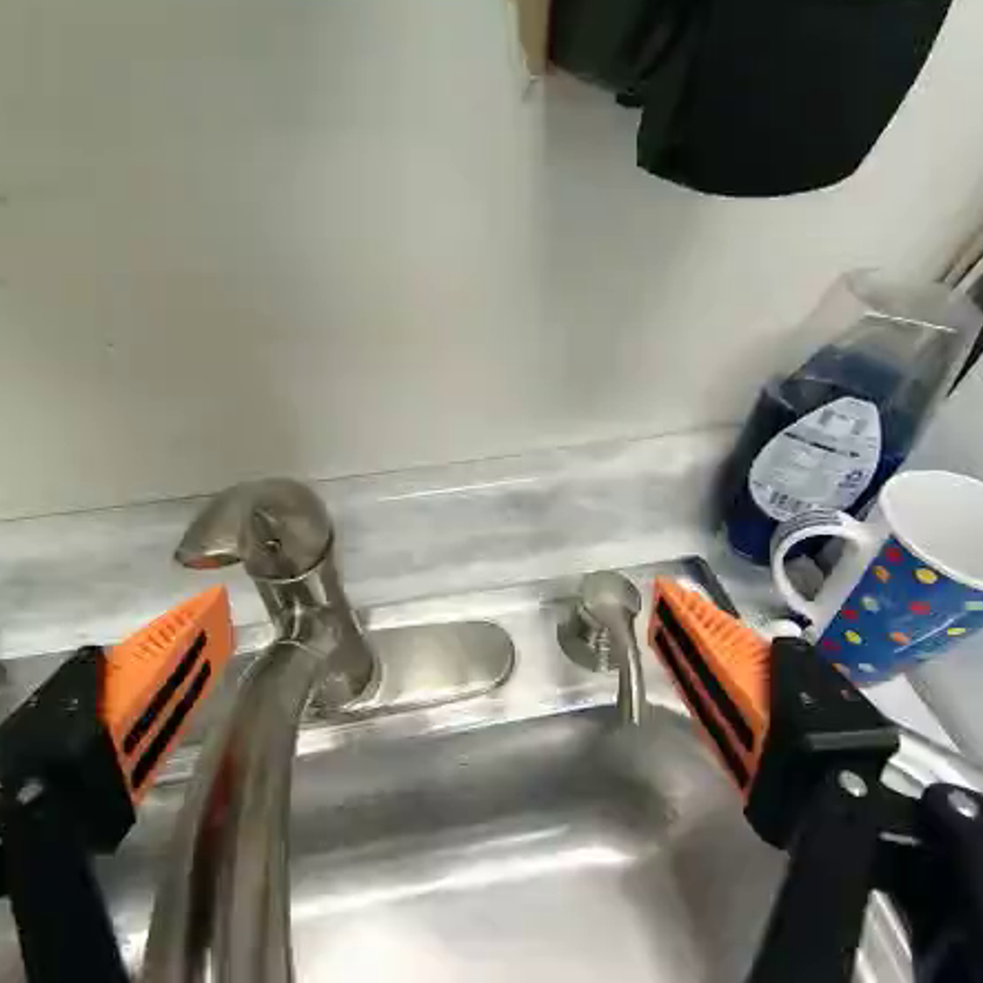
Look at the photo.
in camera coordinates (x right, y up, z backward), what is the position of the blue cup? use mm. -> 281, -44, -286
Express the location of the faucet relative to the camera as a 3D vector in mm, with the axes being x right, y up, z backward. -> -55, -116, -132
How many mm is the bottle from the camera along each axis? The axes are x right, y up, z backward; give signed x, y, z. -> 242, 67, -283
